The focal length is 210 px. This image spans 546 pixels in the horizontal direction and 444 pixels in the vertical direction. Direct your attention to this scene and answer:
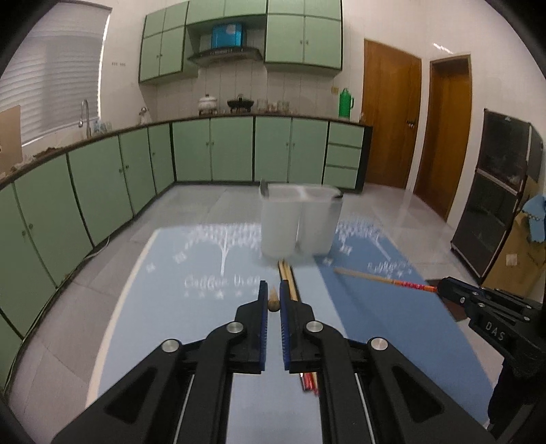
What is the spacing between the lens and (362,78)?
1.923 metres

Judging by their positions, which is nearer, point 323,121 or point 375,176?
point 323,121

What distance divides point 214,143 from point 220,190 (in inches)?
20.03

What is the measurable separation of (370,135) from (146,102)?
275.6cm

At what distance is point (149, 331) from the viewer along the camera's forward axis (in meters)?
0.245

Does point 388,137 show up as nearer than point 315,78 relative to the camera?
No

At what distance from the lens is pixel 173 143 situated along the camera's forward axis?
2.031 meters

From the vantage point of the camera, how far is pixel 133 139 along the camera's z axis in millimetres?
1347

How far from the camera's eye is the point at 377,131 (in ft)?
7.480

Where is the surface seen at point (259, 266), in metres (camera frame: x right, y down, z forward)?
(-0.025, 0.065, 0.386)

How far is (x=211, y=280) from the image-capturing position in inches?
13.70

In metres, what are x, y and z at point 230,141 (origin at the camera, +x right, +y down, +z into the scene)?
(-0.441, -0.946, 2.006)

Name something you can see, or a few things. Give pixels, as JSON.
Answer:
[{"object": "plain wooden chopstick", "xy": [273, 301]}]

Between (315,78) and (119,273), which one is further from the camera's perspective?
(315,78)

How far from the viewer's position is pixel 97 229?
1.107 m

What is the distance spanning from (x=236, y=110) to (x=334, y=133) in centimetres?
111.2

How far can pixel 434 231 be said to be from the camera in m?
1.592

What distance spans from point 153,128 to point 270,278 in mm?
2024
